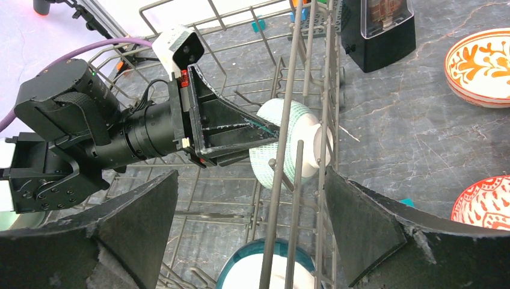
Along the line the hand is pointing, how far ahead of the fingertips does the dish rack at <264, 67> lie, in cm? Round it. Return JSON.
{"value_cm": 40}
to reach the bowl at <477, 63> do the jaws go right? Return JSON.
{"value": true}
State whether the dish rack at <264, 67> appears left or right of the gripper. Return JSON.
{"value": "right"}
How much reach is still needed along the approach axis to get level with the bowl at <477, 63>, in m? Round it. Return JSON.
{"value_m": 0.23}
